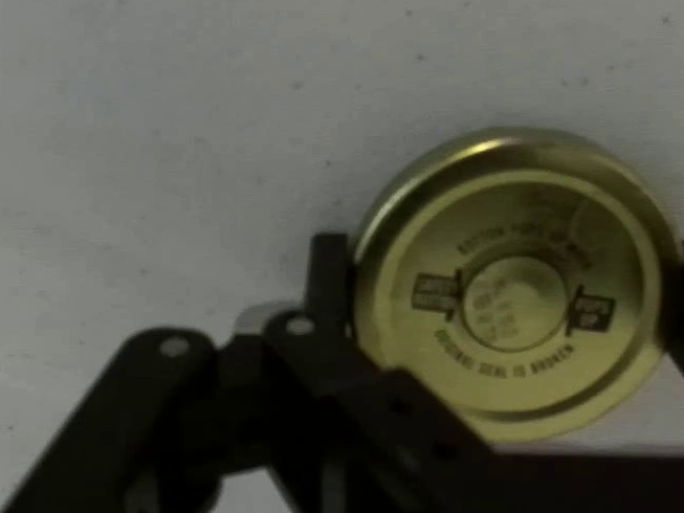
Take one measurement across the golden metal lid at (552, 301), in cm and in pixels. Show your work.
Actual size ≈ 6.3 cm
Opposite edges: (392, 186), (651, 372)
Apparent size = √((651 - 392)² + (372 - 186)²) = 319 px
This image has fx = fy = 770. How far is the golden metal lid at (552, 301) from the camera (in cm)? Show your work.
Depth = focal length · actual size / apparent size = 770 · 6.3 / 319 = 15.2 cm
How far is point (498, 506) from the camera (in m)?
0.07
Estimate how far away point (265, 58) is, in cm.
15.3
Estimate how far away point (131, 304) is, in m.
0.17
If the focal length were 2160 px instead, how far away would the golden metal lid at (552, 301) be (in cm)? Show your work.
Depth = focal length · actual size / apparent size = 2160 · 6.3 / 319 = 42.7 cm
